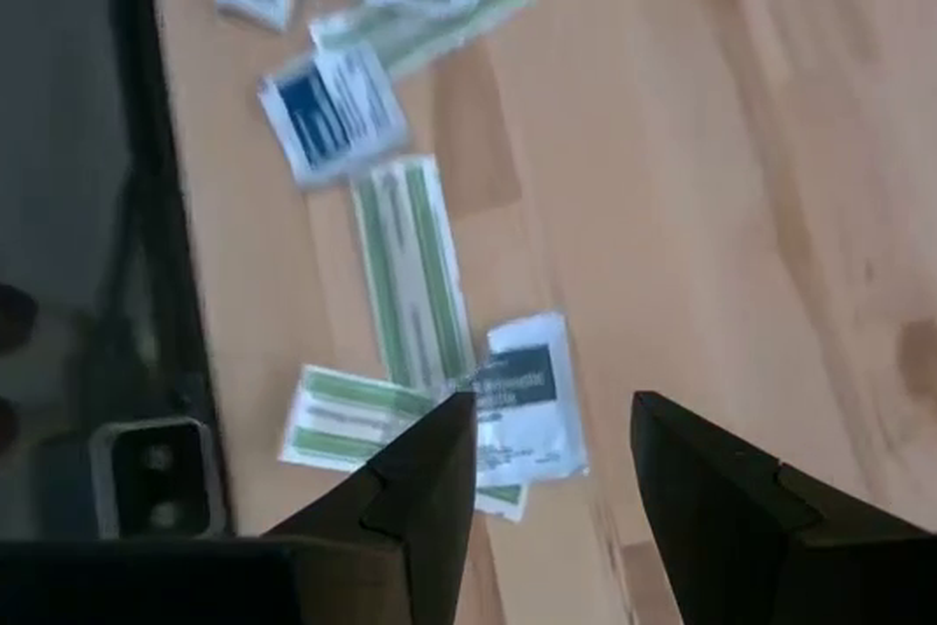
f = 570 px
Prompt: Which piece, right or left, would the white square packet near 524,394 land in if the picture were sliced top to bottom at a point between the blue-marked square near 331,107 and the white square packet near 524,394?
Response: right

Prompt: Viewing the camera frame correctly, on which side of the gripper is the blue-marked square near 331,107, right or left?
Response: left

